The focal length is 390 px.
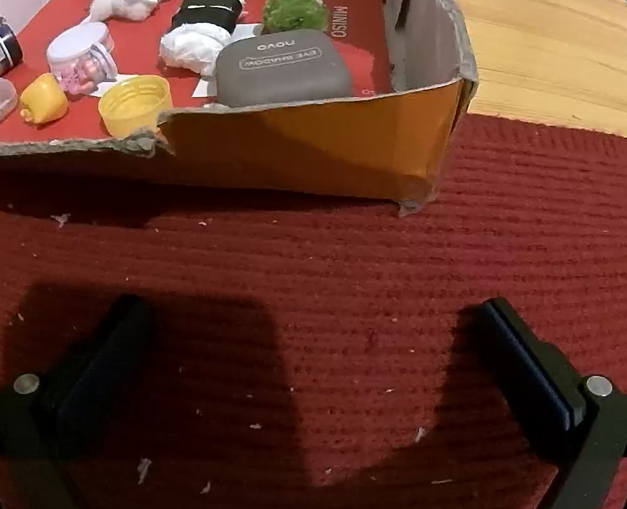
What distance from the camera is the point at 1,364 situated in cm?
10.7

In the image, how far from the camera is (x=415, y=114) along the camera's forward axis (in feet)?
0.307

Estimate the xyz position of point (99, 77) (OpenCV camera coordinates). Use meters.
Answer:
(-0.114, -0.089, 0.169)

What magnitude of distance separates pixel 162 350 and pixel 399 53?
0.551 ft

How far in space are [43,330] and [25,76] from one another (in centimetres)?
17.0

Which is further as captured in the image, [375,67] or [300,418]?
[375,67]

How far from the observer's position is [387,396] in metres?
0.110

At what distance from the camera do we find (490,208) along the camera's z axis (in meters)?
0.138

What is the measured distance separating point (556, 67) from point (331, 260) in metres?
0.192

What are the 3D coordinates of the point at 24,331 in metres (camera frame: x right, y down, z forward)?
(-0.104, 0.033, 0.114)

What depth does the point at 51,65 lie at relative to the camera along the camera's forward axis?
0.161m

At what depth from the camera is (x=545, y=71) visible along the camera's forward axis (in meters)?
0.185

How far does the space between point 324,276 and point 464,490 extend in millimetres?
83

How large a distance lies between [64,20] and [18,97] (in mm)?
86

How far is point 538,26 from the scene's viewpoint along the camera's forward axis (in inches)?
8.24

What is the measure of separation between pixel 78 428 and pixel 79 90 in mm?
174

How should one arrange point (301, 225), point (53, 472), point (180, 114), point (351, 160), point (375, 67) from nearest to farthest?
point (53, 472), point (180, 114), point (351, 160), point (301, 225), point (375, 67)

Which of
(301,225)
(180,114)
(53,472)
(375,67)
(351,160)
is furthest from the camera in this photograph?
(375,67)

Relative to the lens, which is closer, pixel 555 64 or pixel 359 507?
pixel 359 507

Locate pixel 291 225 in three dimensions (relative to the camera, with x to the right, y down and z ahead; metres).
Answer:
(-0.008, -0.010, 0.135)

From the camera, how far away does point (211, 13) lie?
17.3cm

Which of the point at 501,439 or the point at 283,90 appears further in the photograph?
the point at 283,90

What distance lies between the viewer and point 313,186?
0.421 feet
